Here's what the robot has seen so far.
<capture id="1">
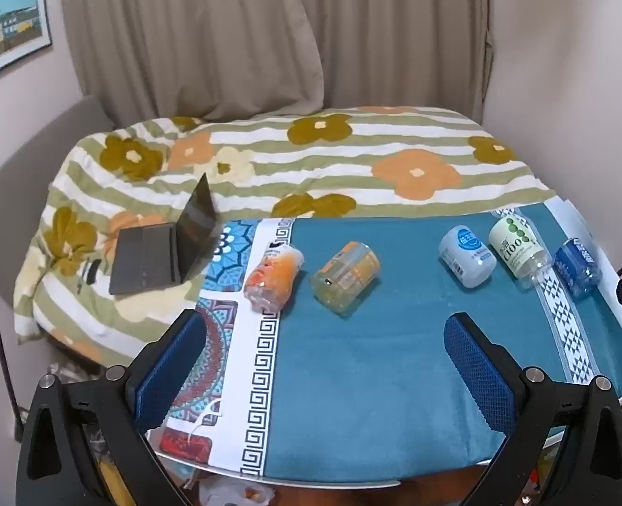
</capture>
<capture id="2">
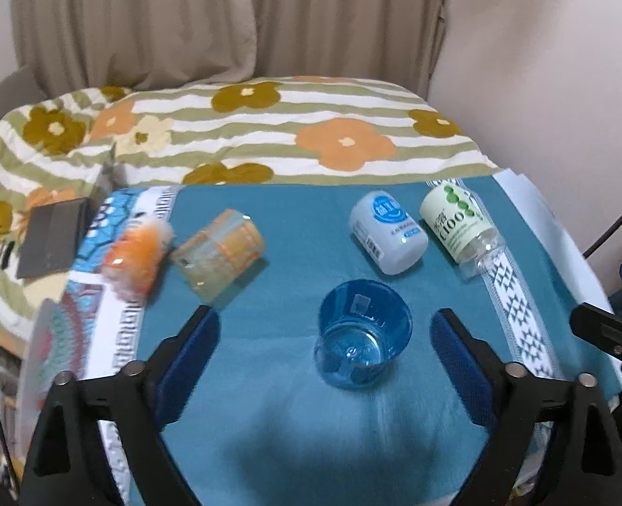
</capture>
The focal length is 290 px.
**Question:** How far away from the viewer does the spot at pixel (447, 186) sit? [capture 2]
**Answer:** 30.9 cm

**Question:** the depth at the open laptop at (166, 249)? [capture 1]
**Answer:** 75.7 cm

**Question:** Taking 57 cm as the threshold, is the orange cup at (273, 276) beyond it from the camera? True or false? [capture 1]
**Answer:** False

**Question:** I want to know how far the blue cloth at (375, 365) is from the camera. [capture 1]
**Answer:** 31.5 cm

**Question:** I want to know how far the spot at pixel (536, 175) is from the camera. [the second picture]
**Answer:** 70.4 cm

